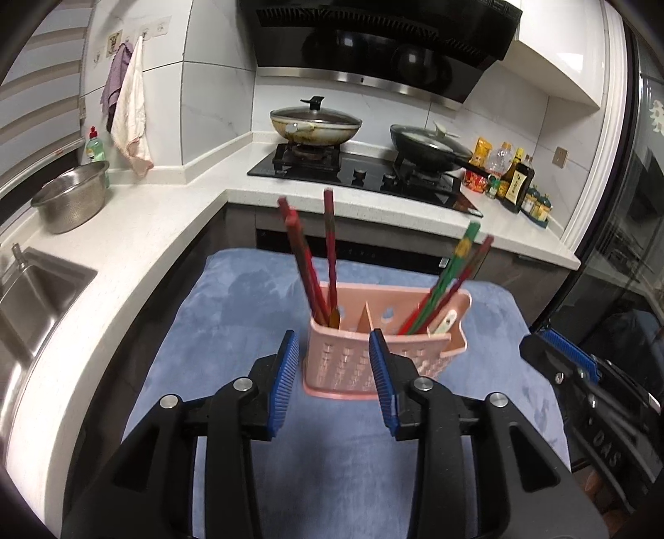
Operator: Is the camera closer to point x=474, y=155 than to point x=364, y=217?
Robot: No
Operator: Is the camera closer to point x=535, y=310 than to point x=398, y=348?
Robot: No
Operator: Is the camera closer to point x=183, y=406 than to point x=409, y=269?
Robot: Yes
